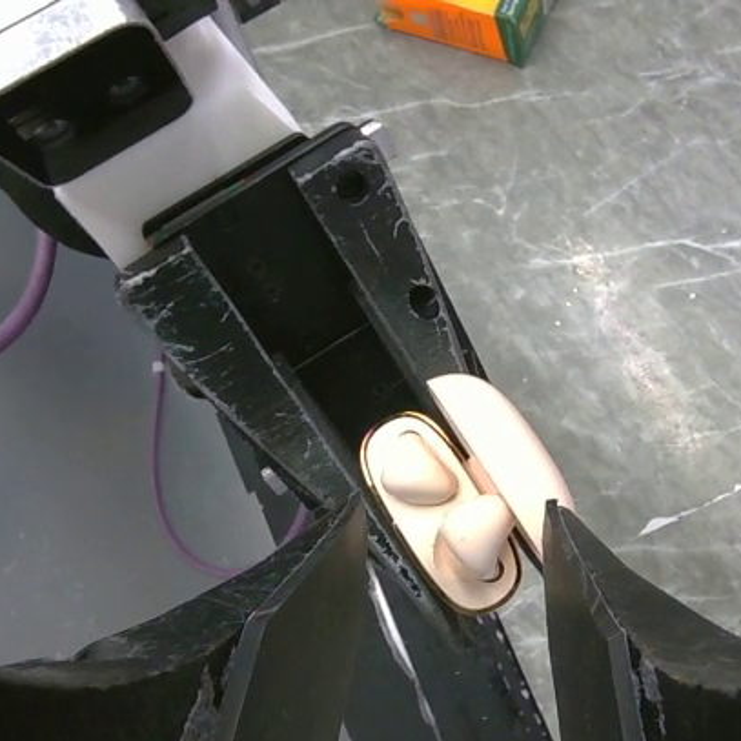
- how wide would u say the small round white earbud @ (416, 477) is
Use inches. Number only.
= 0.7
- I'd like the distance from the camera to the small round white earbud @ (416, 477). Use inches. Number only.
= 6.6
